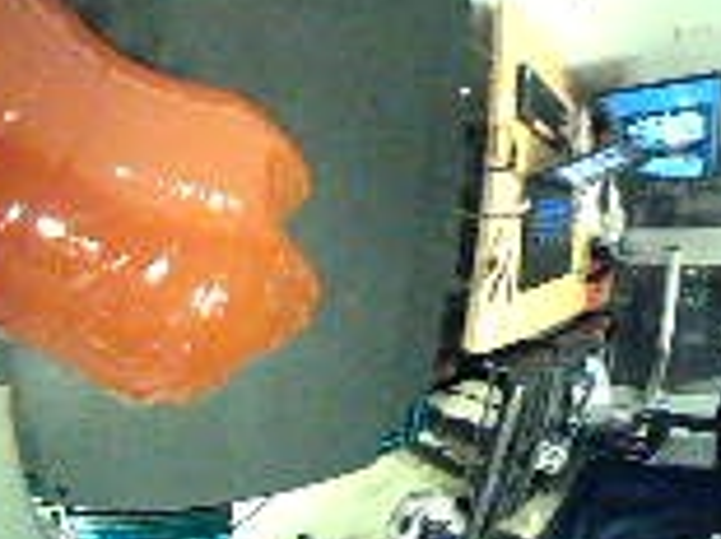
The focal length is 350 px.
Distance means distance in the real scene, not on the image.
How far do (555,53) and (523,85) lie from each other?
13.70 inches

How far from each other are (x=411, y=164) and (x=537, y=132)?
44.9 cm

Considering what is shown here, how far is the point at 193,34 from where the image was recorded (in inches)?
10.13

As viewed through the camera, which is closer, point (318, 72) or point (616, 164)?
point (318, 72)

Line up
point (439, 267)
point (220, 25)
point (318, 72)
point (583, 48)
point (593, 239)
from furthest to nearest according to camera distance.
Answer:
point (593, 239) > point (583, 48) > point (439, 267) > point (318, 72) > point (220, 25)

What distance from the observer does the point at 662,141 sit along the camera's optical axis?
968 mm

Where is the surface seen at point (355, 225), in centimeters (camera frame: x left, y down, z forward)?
(0.5, -4.9, 41.3)

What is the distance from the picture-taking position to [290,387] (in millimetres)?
395

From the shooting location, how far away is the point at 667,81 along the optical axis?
24.94 inches

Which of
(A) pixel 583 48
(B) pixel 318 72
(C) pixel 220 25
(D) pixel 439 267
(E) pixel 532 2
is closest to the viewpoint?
(C) pixel 220 25

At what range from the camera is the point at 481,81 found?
1.079 m

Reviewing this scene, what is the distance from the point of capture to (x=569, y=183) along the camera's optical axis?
2.649 feet

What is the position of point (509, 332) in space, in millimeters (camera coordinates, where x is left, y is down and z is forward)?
(-306, 149, 756)

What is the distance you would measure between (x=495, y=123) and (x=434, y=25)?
236 mm

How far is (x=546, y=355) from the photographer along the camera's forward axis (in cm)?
80.8

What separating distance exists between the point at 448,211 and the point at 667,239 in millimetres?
1777

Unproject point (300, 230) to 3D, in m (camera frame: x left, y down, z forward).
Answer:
(0.062, -0.038, 0.369)

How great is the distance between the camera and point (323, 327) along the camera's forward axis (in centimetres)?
40.8

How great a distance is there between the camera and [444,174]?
0.500 metres

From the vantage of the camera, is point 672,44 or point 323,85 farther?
point 672,44

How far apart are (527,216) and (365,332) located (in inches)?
18.37

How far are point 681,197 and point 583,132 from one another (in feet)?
5.616

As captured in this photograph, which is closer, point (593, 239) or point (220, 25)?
point (220, 25)
